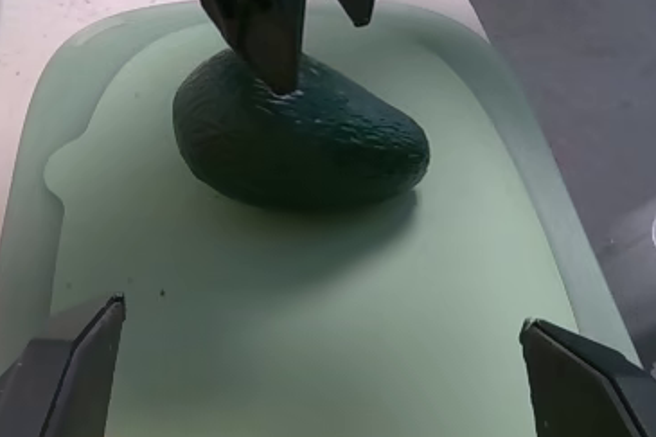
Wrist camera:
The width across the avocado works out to 53 millimetres.
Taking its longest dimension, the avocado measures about 91 millimetres.
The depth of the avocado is 242 millimetres.
